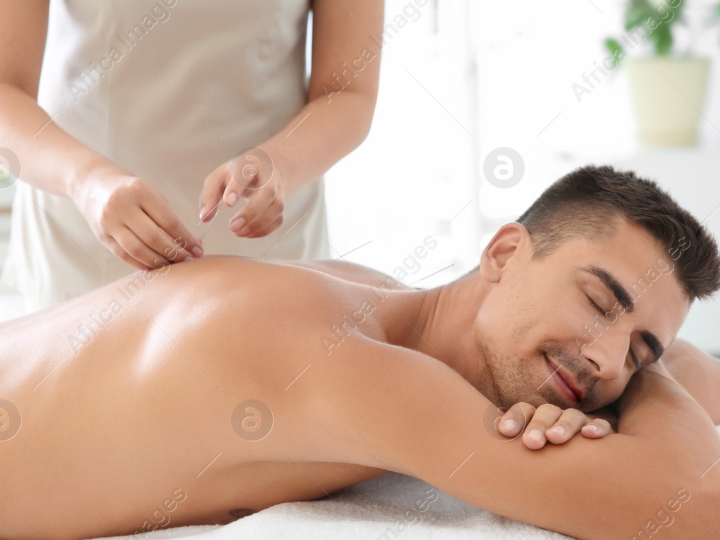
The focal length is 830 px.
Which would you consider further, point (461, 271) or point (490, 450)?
point (461, 271)

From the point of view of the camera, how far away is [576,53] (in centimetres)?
398

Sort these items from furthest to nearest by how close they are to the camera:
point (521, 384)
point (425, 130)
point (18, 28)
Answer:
point (425, 130) > point (18, 28) > point (521, 384)

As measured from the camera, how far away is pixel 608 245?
1.14 metres

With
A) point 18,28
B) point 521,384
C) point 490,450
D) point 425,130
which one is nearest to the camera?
point 490,450

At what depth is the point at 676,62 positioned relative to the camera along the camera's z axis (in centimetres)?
328

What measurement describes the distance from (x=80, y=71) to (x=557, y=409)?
1018mm

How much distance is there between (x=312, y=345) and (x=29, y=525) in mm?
476

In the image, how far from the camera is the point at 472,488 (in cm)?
94

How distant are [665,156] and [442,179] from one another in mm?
1179

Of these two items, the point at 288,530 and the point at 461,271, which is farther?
the point at 461,271

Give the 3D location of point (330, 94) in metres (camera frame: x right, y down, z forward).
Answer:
(-0.05, -0.31, 1.47)

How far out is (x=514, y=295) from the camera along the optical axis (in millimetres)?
1158

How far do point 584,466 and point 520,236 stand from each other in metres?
0.42

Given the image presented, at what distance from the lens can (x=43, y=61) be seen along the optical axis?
150cm

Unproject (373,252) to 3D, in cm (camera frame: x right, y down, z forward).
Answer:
(6, -8, 402)

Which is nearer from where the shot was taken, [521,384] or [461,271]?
[521,384]

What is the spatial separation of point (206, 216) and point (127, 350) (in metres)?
0.21

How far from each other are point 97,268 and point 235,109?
1.28 ft

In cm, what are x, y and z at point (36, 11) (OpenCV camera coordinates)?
(-53, -42, 137)

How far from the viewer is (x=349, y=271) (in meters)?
1.40

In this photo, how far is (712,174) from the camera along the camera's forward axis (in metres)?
3.20

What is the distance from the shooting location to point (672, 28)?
3339mm
